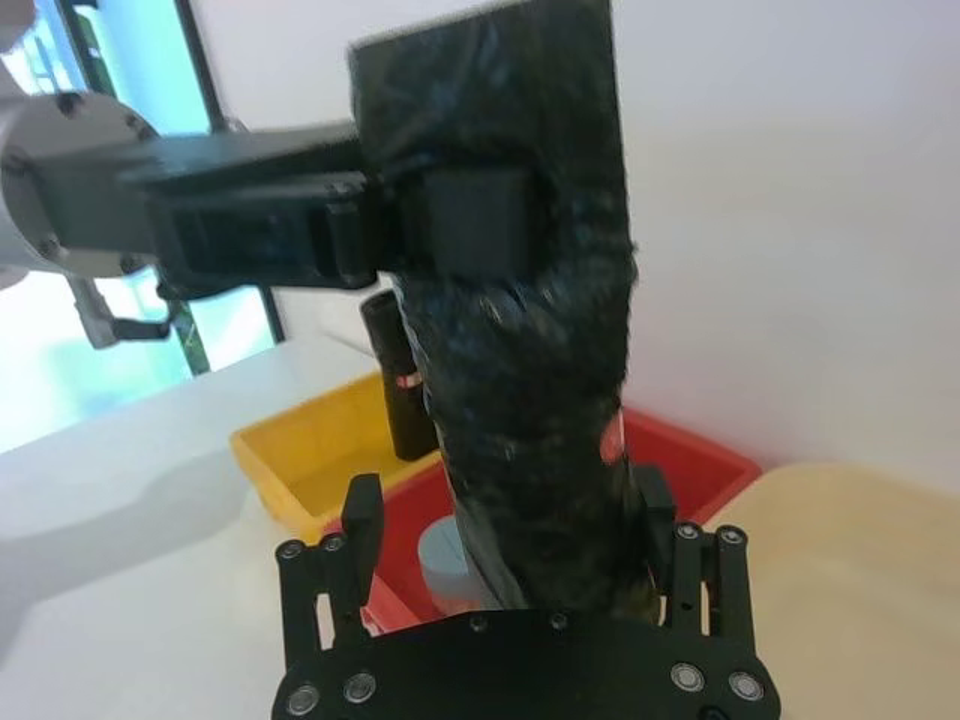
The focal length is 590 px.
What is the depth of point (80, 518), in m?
0.555
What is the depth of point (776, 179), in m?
0.340
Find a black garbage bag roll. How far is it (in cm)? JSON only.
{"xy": [512, 83], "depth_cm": 11.1}
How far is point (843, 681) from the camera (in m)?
0.323
